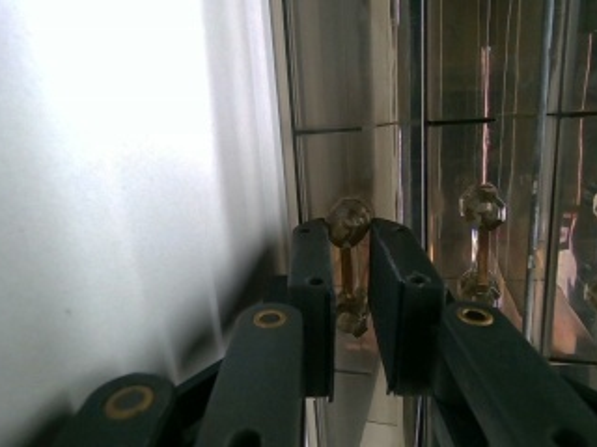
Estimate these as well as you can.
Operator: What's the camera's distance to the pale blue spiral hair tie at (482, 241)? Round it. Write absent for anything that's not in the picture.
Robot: absent
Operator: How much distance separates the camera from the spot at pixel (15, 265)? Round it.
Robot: about 5 centimetres
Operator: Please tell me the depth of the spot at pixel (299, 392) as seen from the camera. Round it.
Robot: about 5 centimetres
